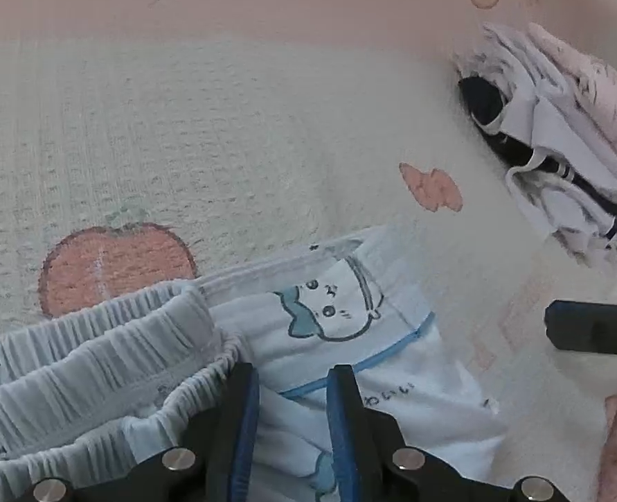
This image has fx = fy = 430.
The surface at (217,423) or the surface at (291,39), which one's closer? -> the surface at (217,423)
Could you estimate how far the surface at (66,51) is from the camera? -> 6.7 in
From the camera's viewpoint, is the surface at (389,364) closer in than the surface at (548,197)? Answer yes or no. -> yes
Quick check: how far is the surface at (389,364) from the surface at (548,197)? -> 10.3 in
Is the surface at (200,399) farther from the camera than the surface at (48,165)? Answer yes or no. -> no
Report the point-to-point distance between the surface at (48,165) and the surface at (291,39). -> 7.9 in
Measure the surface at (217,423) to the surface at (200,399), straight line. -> 0.5 in
